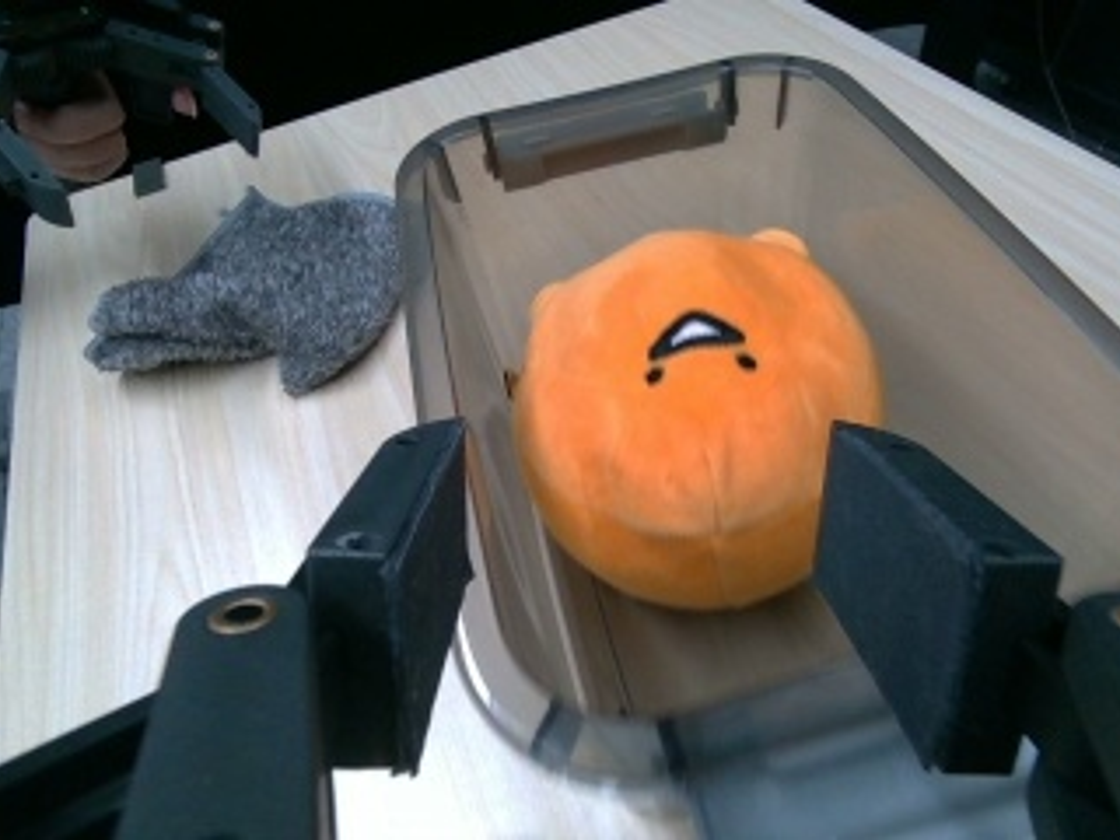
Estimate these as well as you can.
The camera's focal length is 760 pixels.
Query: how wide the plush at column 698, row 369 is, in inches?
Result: ~4.4 inches.
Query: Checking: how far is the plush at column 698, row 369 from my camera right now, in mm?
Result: ~212 millimeters.
